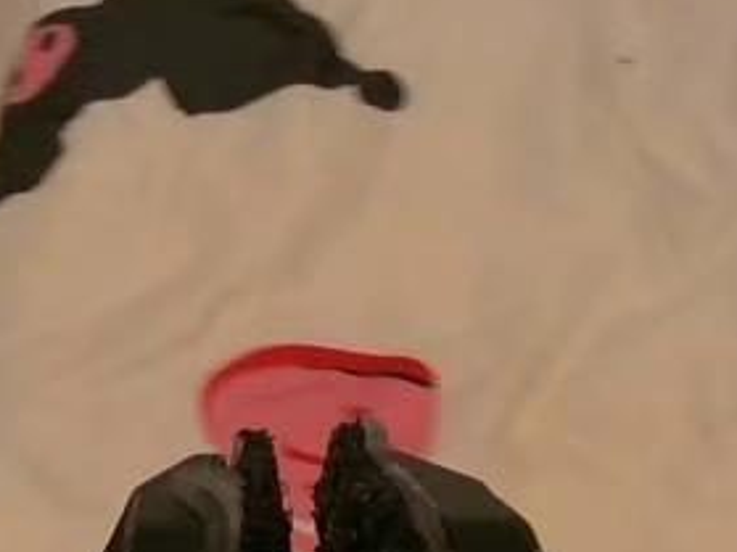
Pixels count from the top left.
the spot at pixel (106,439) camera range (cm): 29.4
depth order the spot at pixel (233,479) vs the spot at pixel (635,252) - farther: spot at pixel (635,252)
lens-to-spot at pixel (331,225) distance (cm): 34.4
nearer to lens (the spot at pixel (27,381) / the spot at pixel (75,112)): spot at pixel (27,381)
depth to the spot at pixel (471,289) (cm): 32.7
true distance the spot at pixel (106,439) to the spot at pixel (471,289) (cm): 11.6
